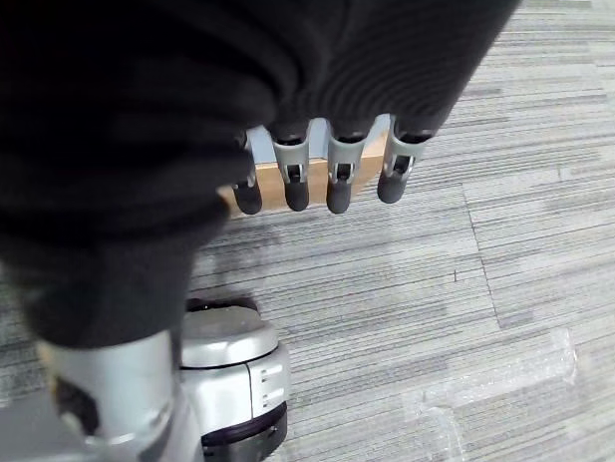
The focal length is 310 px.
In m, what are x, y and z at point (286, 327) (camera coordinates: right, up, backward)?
(-0.036, -0.166, -0.525)

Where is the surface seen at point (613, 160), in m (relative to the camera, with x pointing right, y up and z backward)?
(0.664, 0.153, -0.709)

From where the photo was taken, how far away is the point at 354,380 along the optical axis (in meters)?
0.521

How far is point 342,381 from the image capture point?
0.518 meters

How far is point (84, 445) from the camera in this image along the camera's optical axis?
0.502ft

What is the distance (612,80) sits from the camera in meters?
0.751

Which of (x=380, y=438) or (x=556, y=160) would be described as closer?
(x=380, y=438)

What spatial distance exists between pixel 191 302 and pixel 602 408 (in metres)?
0.767

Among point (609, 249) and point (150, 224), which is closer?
point (150, 224)

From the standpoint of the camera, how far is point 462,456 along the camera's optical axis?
519 mm

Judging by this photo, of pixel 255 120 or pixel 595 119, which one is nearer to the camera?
pixel 255 120

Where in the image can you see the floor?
(469, 292)

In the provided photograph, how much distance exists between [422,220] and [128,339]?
563 mm

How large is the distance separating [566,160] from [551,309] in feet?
1.035

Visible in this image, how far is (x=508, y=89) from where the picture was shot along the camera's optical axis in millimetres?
696

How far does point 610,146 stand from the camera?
2.349 ft

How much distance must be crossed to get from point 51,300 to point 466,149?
707 millimetres

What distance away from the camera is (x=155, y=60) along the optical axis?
0.051 m
